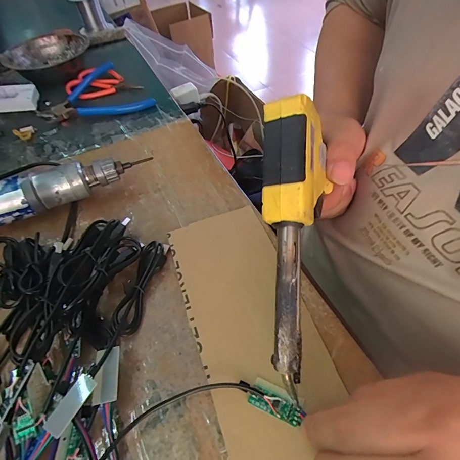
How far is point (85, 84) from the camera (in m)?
0.432
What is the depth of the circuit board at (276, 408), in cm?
19.8
